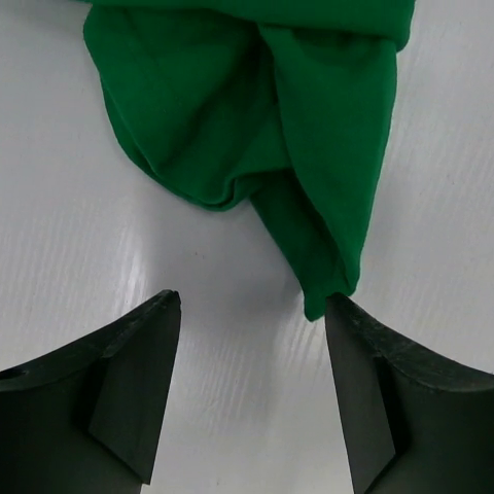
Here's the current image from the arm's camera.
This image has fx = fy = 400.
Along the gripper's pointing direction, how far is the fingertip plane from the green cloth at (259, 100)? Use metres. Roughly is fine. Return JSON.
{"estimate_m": 0.06}
